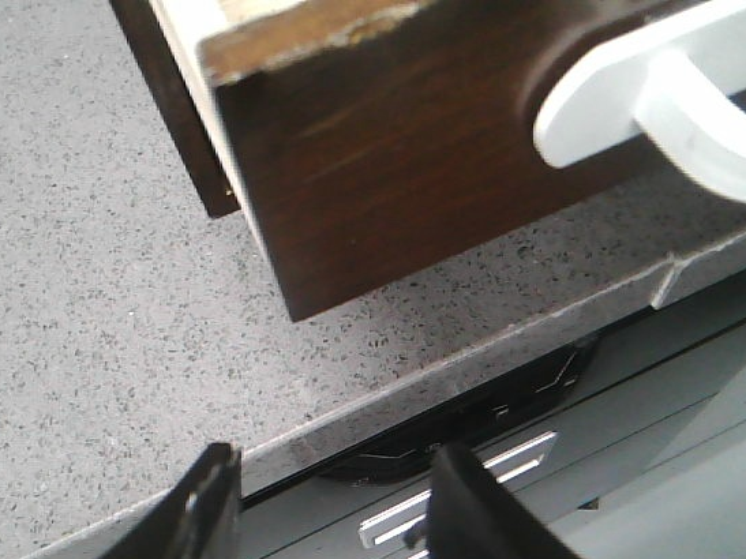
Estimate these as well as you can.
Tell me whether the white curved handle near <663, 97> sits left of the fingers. No
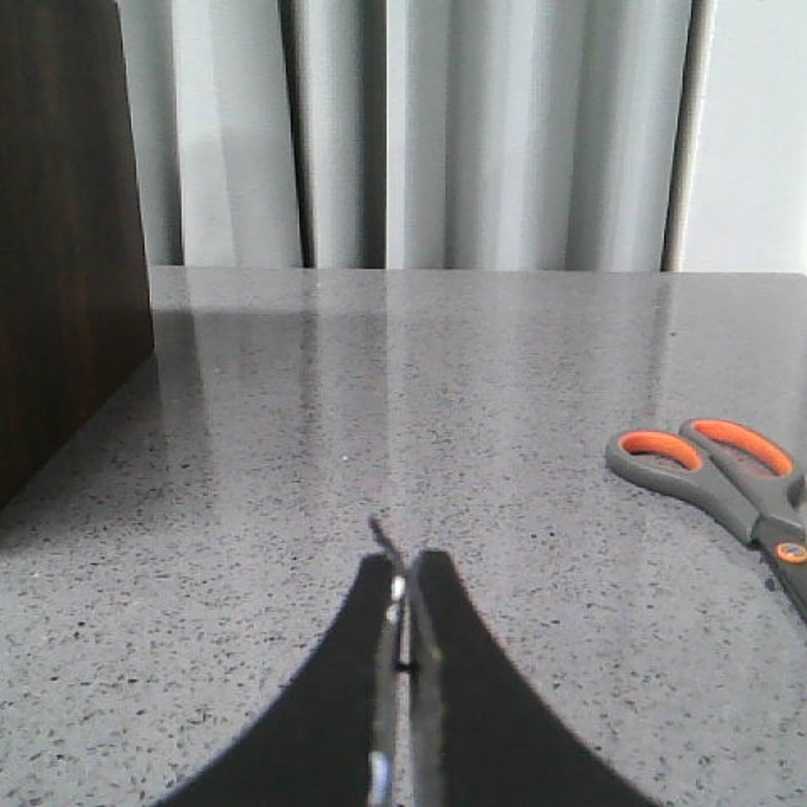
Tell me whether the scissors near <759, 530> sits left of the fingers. No
